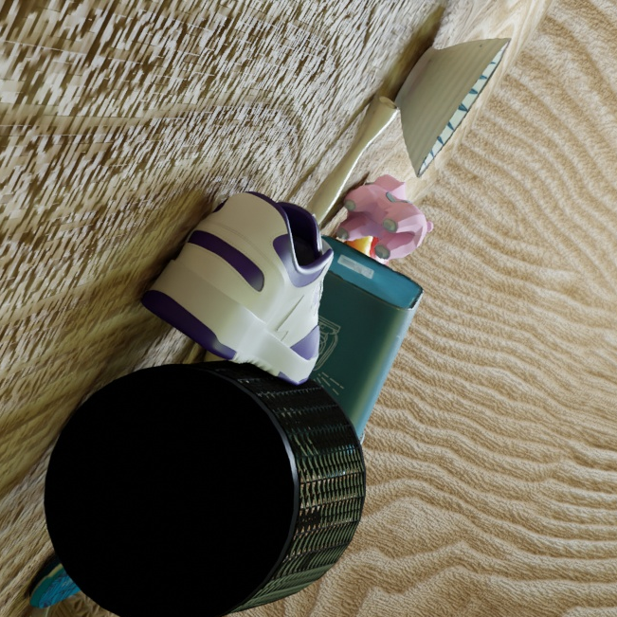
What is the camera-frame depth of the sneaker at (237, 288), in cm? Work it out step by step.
Opposite edges: (142, 296), (317, 359)
Real span parallel to the image plane ≈ 13.3 cm
Span in the image = √((317 − 142)² + (359 − 296)²) = 186 px
Focal length ≈ 870 px
Distance from the camera = focal length × real span ÷ span in the image = 870 × 13.3 ÷ 186 = 62.2 cm
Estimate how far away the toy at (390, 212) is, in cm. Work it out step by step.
Opposite edges: (334, 234), (405, 185)
Real span parallel to the image plane ≈ 11.1 cm
Span in the image = √((405 − 334)² + (234 − 185)²) = 86 px
Distance from the camera = focal length × real span ÷ span in the image = 870 × 11.1 ÷ 86 = 112.3 cm
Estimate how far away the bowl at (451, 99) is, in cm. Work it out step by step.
Opposite edges: (508, 38), (419, 177)
Real span parallel to the image plane ≈ 18.2 cm
Span in the image = √((508 − 419)² + (177 − 38)²) = 165 px
Distance from the camera = focal length × real span ÷ span in the image = 870 × 18.2 ÷ 165 = 96.0 cm
